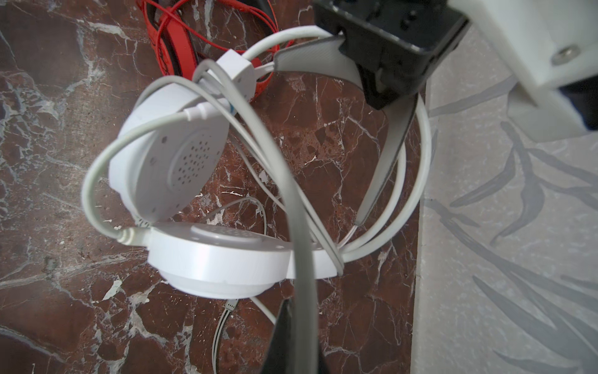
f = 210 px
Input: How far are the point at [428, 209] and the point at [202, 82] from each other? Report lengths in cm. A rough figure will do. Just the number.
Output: 54
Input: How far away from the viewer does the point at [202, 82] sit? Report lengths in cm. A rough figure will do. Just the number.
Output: 14
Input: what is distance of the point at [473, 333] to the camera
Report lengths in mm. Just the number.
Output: 404
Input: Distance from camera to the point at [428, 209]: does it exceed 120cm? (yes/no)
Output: no
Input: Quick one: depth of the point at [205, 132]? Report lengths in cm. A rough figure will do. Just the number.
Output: 15
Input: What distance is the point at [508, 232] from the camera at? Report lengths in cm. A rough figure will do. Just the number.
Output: 37
